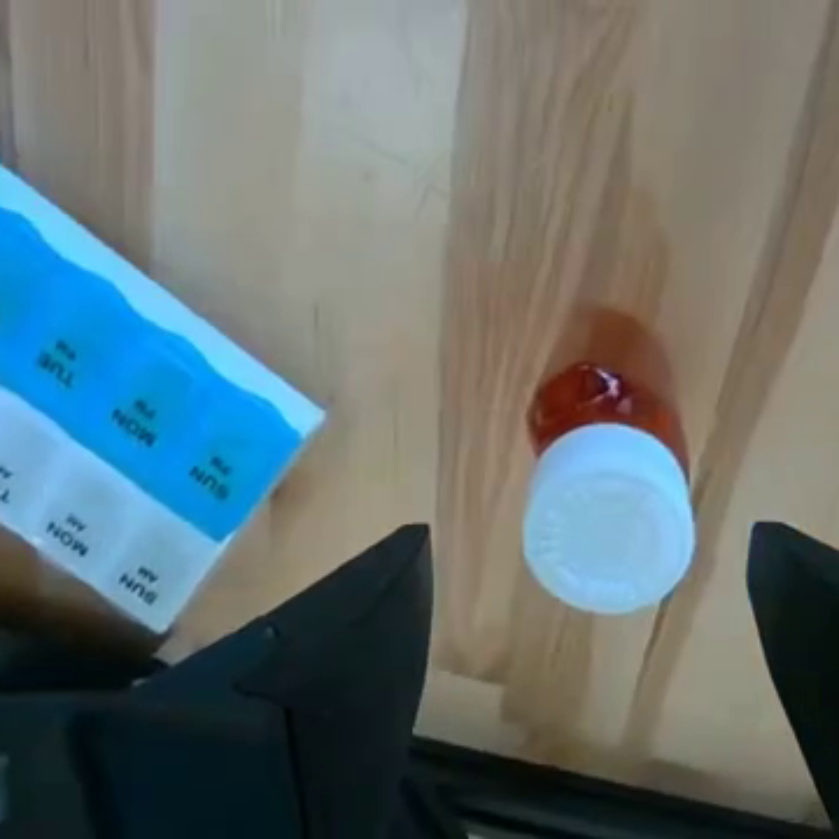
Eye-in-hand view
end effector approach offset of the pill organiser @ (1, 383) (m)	0.109
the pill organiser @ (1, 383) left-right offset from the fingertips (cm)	16.2 left
